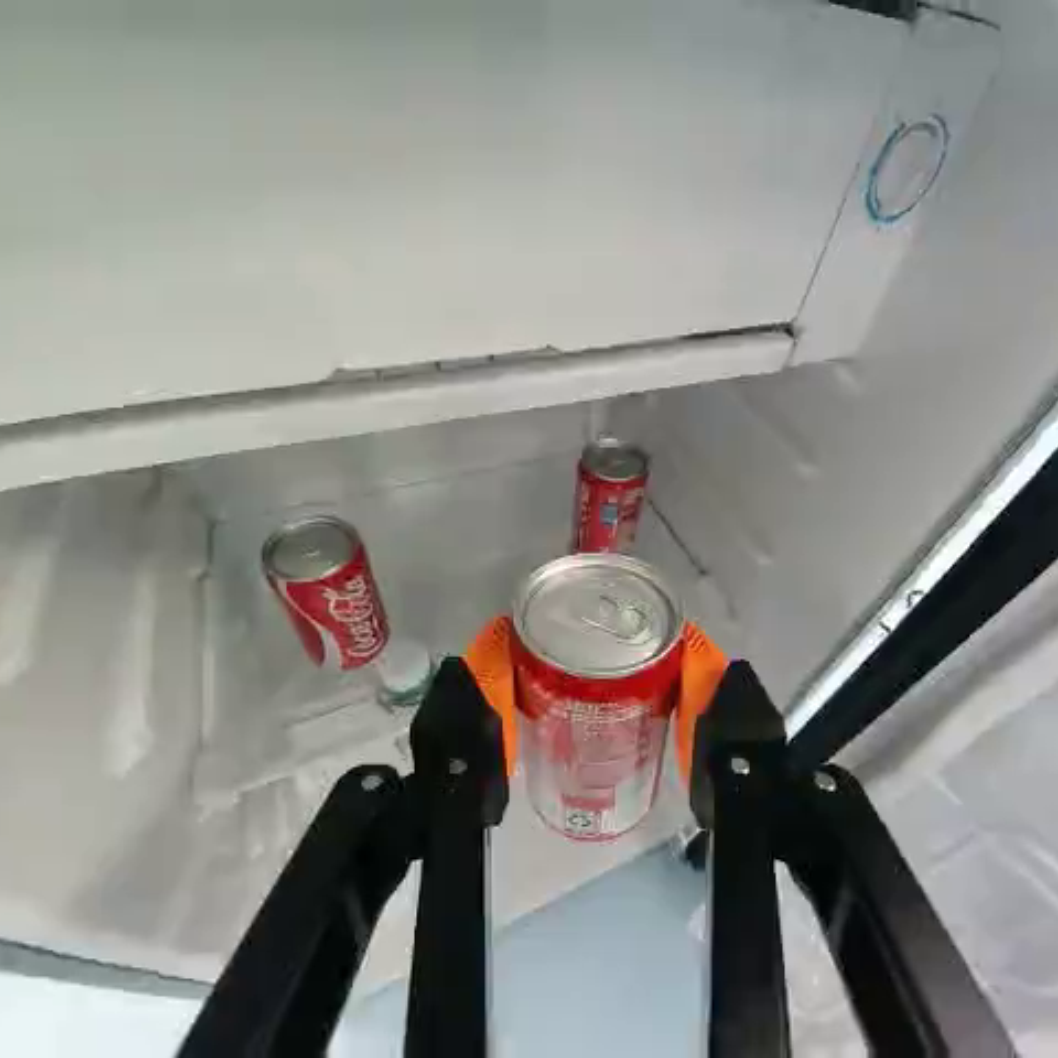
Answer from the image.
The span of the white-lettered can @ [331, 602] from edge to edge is 5.2 cm.
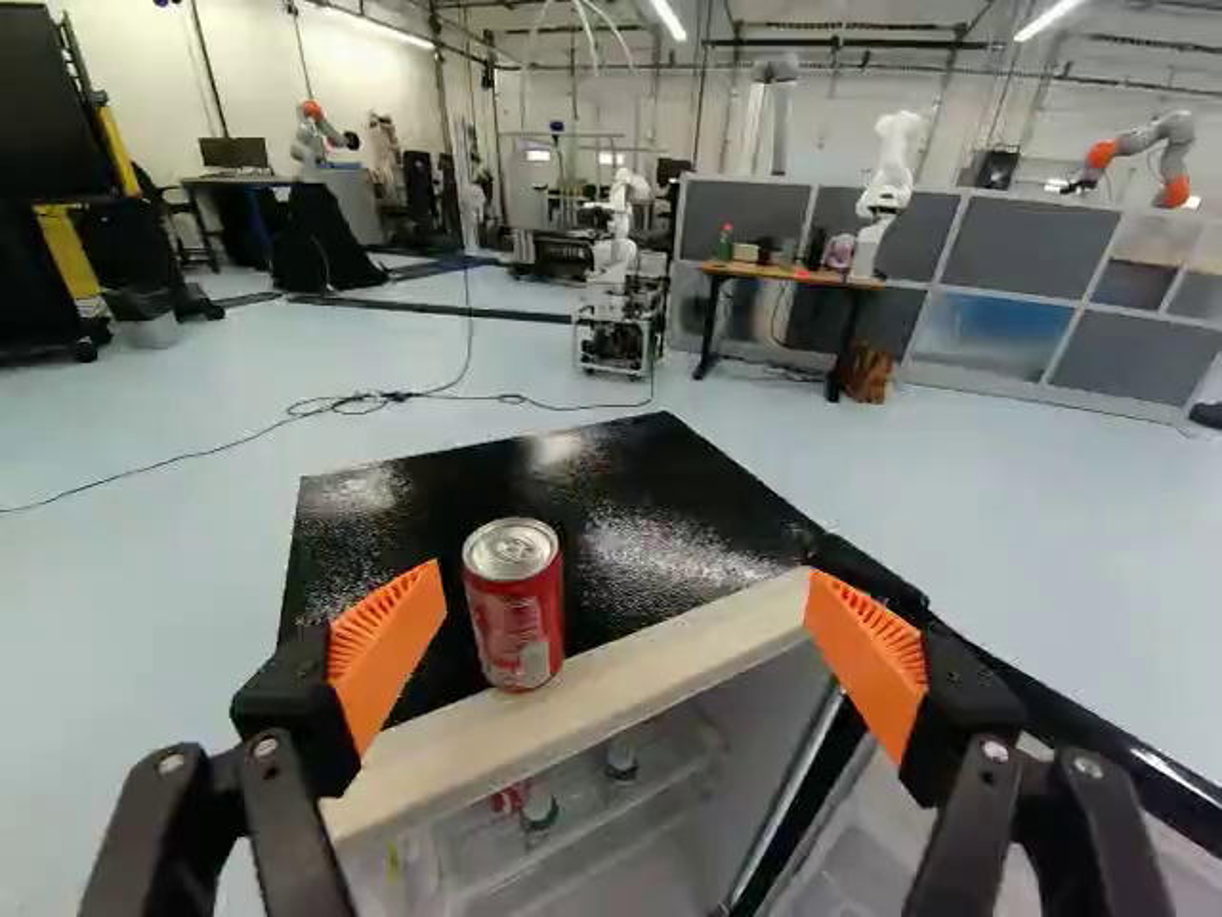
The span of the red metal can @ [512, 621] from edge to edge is 5.4 cm.
